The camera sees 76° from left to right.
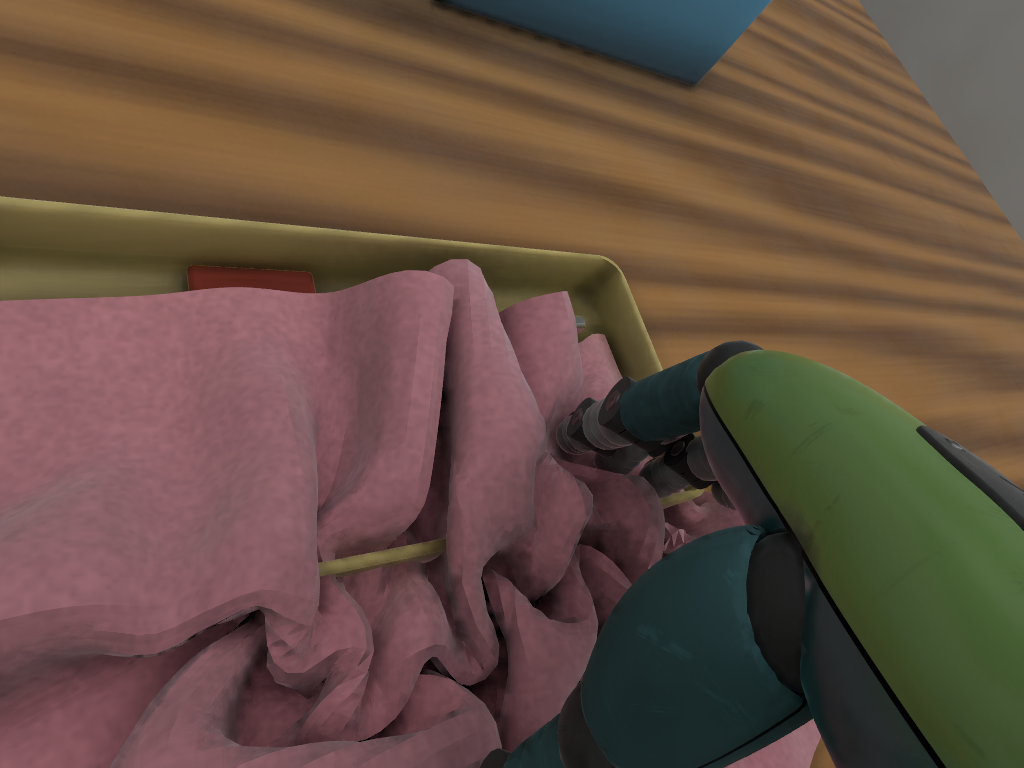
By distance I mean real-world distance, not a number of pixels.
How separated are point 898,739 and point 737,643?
24 millimetres

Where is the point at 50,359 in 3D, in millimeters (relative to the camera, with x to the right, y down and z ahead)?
(-122, -7, 173)

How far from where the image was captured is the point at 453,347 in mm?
202

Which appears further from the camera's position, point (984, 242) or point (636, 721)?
point (984, 242)

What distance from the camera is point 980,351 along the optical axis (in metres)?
0.52

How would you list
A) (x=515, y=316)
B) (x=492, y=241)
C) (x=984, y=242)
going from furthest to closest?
(x=984, y=242) → (x=492, y=241) → (x=515, y=316)

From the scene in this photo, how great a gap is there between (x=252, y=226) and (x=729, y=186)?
1.102 ft

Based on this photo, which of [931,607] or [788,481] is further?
[788,481]

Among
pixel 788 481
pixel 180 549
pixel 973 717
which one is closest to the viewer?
pixel 973 717

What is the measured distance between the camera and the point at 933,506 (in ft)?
0.27

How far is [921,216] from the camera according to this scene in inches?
23.73

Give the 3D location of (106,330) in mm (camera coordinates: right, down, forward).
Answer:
(-114, -15, 182)

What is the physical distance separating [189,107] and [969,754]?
281 millimetres

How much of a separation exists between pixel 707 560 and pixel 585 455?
13.8 centimetres

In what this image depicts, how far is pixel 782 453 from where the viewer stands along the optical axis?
0.10m

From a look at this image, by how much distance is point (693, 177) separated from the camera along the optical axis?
41.6 centimetres

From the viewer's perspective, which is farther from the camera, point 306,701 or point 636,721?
point 306,701

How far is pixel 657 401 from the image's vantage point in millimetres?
157

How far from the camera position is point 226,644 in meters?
0.15

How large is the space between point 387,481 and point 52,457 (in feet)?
0.27

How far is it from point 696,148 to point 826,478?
392 millimetres

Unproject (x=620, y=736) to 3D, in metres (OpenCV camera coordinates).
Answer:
(0.017, 0.056, 0.104)

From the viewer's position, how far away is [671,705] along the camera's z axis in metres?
0.10
